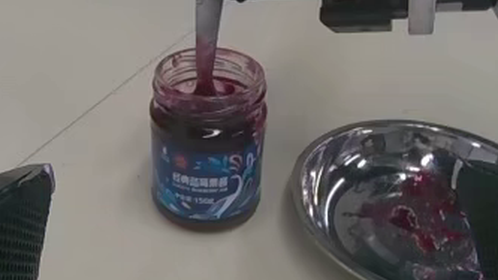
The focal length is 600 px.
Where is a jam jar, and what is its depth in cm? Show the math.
Pixel: (205, 142)
Edges: (153, 138), (262, 138)
Size in the image = 262 - 153 = 109 px
Real size: about 5.3 cm
Depth = focal length * real size / size in the image = 600 * 5.3 / 109 = 29.2 cm
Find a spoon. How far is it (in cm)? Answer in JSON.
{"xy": [205, 35], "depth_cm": 27.4}
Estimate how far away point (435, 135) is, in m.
0.34
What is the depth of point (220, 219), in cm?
30.1
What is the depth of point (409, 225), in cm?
30.6
